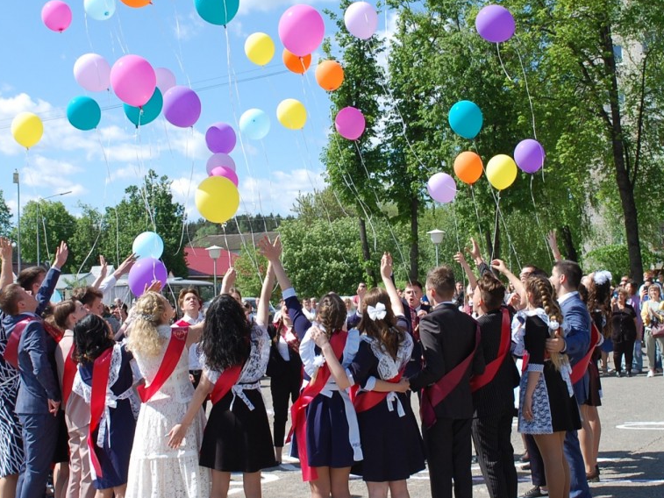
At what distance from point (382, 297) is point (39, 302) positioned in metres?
2.70

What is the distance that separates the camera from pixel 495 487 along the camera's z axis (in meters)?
6.40

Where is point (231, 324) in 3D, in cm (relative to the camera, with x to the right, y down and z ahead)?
(-64, 48, 573)

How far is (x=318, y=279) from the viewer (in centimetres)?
5395

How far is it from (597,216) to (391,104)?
70.8ft

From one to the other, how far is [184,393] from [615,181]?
87.1 feet

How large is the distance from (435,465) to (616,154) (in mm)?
22982

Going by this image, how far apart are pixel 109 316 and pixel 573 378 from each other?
5.36m

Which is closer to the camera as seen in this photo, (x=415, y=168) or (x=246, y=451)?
(x=246, y=451)

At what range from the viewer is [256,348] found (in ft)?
19.1

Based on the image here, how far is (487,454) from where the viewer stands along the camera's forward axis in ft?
21.1

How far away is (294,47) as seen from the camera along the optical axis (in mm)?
11311

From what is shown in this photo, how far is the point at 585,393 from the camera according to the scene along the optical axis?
7742 millimetres

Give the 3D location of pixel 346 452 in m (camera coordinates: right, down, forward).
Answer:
(0.09, 1.26, 5.68)

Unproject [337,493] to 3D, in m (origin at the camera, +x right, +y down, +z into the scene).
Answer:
(0.03, 1.53, 5.75)

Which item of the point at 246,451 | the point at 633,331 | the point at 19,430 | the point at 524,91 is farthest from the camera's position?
the point at 524,91

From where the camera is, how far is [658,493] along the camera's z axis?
25.0ft

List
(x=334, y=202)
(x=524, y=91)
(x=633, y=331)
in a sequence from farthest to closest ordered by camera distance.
(x=334, y=202) > (x=524, y=91) > (x=633, y=331)

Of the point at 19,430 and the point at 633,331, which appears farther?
the point at 633,331

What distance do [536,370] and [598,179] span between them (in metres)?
28.9

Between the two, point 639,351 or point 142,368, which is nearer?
point 142,368

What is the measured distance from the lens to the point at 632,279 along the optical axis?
2639cm

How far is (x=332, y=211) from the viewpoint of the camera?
72.8 m
